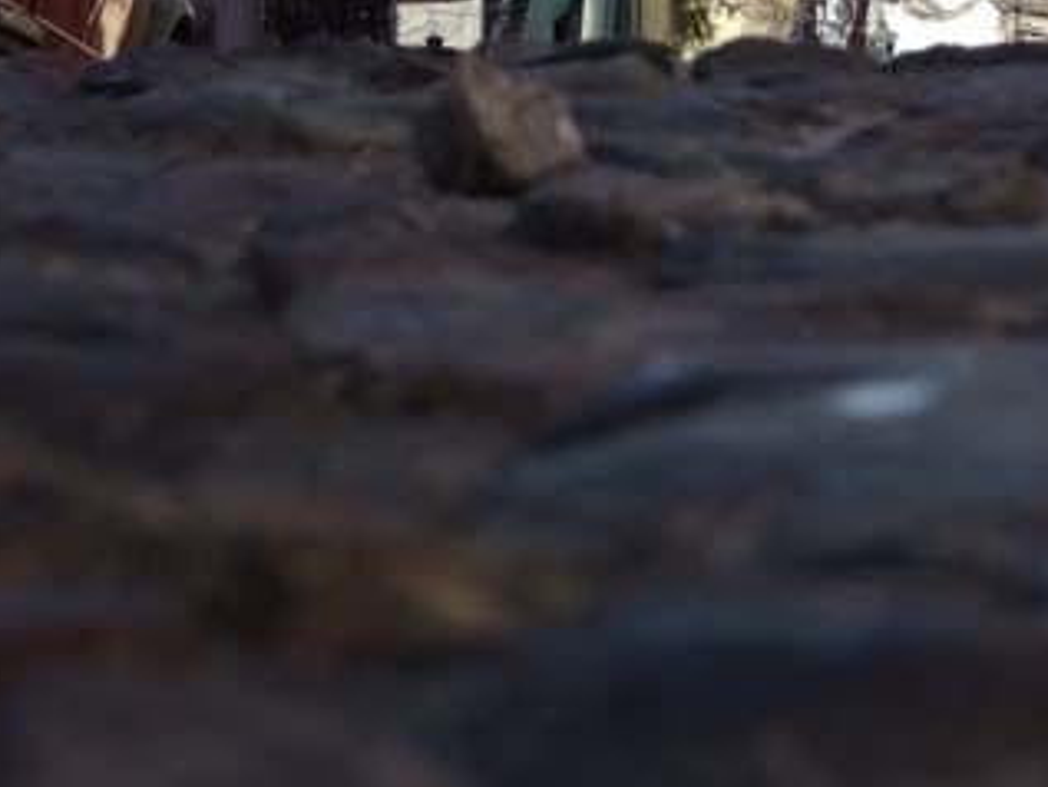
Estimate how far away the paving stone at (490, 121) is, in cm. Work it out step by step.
Edges: (416, 134), (582, 134)
Physical size ≈ 17.2 cm
Apparent size = 582 - 416 = 166 px
Focal length ≈ 4500 px
Depth = focal length × physical size / apparent size = 4500 × 17.2 / 166 = 466.3 cm
